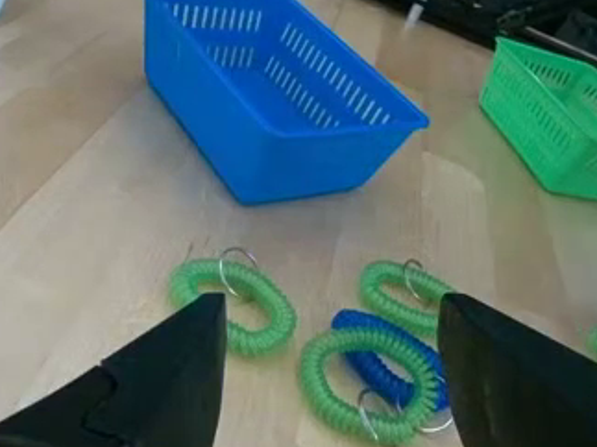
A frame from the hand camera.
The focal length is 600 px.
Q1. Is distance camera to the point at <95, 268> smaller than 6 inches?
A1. No.

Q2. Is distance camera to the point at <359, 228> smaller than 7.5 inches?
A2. No.

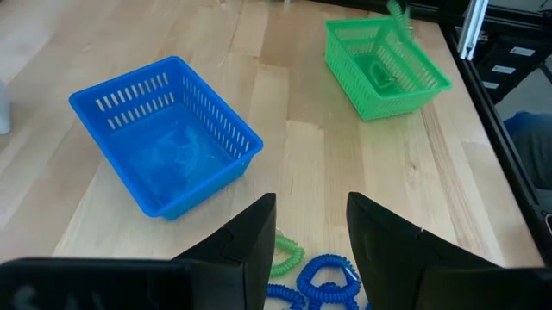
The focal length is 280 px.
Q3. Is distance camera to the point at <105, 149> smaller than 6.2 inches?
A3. No.

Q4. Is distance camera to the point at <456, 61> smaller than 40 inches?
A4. Yes.

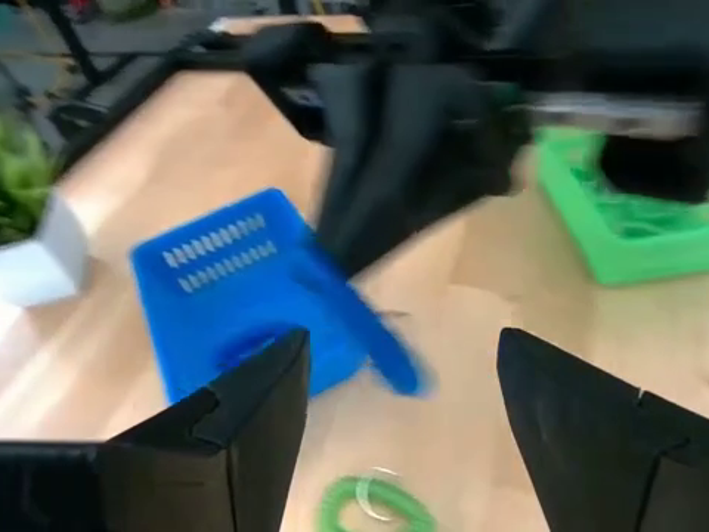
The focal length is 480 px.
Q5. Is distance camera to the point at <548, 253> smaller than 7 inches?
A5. No.

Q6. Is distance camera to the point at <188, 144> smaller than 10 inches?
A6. No.

